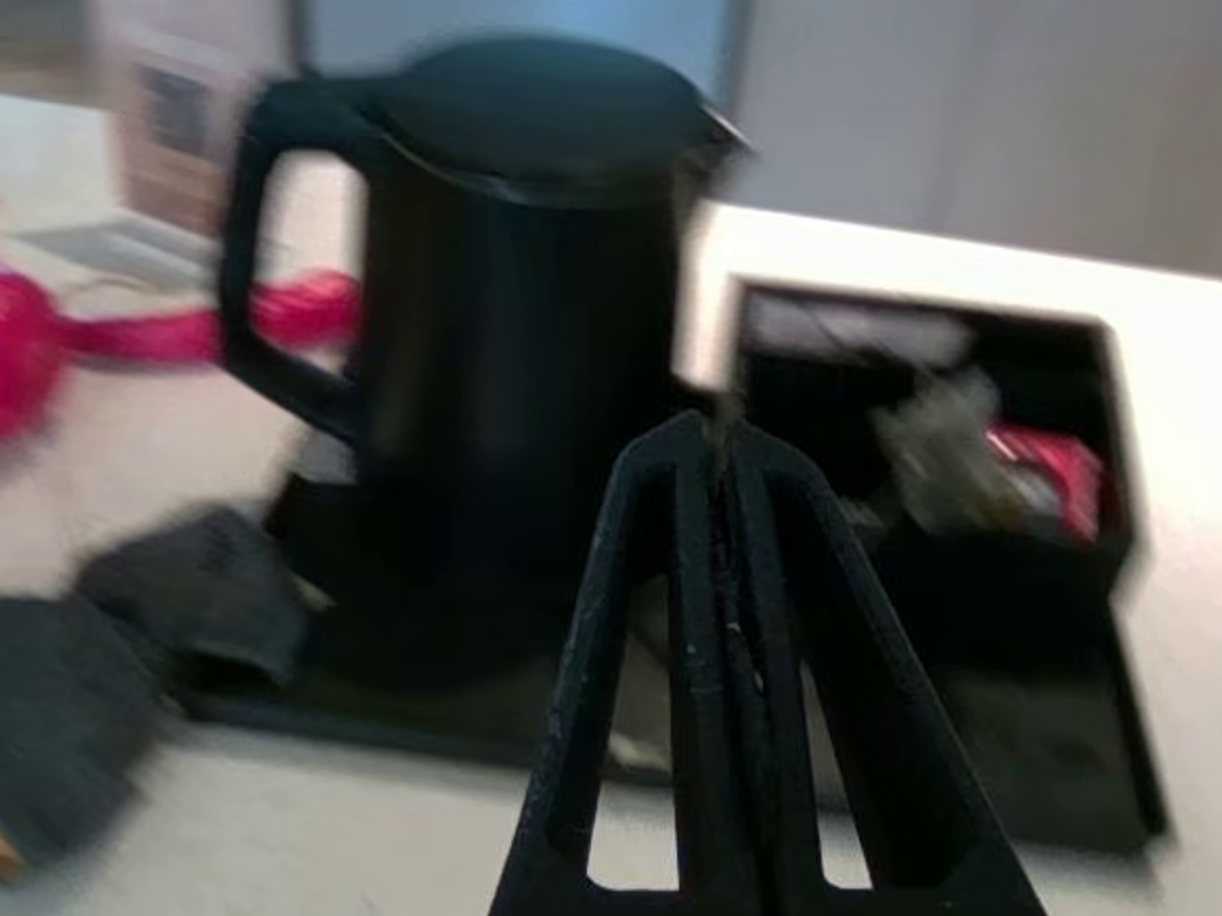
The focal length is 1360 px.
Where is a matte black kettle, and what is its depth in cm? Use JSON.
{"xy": [535, 147], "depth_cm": 45.5}
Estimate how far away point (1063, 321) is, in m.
0.59
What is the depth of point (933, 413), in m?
0.50
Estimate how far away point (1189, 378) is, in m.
0.72
